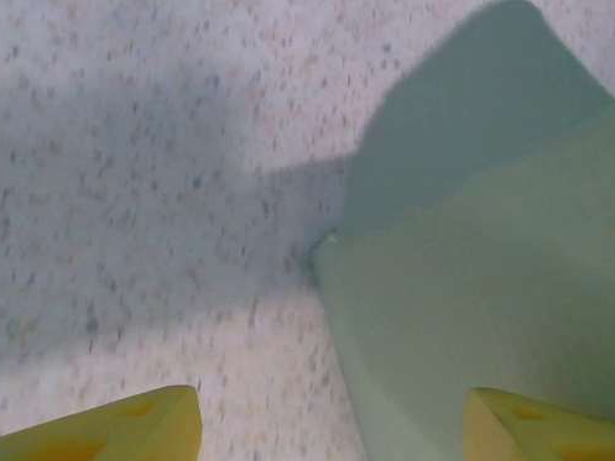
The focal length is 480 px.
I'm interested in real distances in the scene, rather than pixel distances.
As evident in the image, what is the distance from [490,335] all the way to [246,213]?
0.112m

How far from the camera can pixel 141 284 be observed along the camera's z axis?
173 mm

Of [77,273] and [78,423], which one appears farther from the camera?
[77,273]

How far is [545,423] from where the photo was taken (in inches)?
2.84

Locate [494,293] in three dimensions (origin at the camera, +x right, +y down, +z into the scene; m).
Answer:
(0.039, 0.013, 0.098)

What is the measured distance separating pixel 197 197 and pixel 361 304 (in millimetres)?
75

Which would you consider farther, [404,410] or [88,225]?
[88,225]

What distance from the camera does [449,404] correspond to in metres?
0.121

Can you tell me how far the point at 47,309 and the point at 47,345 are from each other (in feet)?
0.039

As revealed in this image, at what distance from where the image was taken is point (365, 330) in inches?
6.25

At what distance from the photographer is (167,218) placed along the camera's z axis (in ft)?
0.592

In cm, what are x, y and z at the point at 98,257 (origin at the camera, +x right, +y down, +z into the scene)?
(-7.3, 1.0, 17.1)

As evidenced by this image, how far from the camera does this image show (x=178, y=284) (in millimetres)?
177

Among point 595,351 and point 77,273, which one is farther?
point 77,273

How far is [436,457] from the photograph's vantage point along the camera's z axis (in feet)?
0.439

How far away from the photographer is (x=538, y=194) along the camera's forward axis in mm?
85

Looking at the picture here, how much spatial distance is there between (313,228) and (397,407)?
0.254ft
